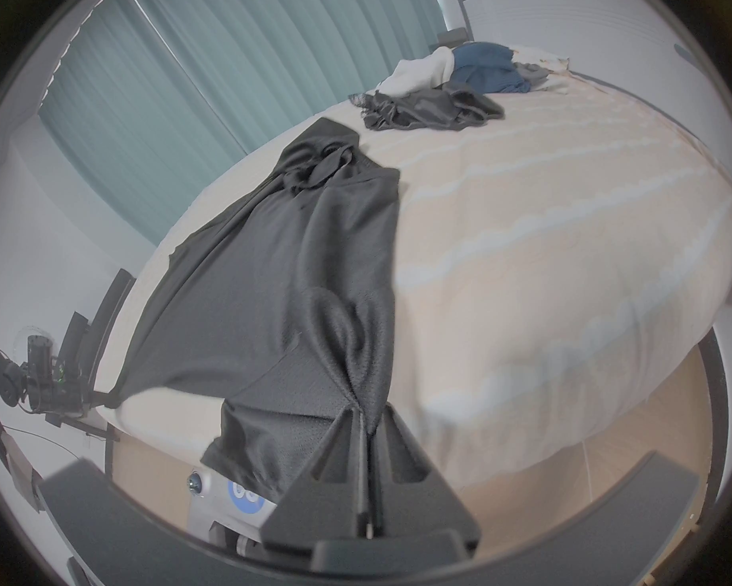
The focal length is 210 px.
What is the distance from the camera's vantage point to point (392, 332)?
0.102 meters

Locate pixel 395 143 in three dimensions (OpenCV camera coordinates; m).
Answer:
(0.042, -0.209, 0.249)

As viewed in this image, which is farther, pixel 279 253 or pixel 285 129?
pixel 285 129

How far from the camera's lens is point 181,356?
157mm

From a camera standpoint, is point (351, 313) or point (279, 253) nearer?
point (351, 313)

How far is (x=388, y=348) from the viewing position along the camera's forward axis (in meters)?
0.098

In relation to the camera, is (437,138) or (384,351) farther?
(437,138)

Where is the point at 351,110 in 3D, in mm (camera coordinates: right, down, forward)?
(-47, -611, 552)

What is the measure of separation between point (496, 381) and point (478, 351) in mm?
16

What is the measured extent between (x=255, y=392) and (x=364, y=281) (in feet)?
0.320

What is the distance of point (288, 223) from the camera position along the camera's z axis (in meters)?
0.200

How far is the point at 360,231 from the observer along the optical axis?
14.9 cm

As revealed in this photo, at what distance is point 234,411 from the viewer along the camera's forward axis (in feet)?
0.353

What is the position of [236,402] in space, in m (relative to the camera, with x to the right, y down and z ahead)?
(-0.085, 0.072, 0.112)

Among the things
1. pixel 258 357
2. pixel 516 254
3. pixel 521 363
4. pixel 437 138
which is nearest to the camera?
pixel 521 363

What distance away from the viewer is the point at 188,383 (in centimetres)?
14.0

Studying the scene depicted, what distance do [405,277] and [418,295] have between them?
0.050ft

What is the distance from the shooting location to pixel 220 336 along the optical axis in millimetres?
153

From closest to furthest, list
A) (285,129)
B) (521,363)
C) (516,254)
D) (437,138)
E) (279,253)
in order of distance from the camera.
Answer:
1. (521,363)
2. (516,254)
3. (279,253)
4. (437,138)
5. (285,129)

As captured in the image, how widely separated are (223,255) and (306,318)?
0.209 meters

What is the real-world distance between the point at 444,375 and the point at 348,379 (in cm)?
4.4

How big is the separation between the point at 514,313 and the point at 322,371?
0.332 feet

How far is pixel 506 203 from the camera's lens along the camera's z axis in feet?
0.412
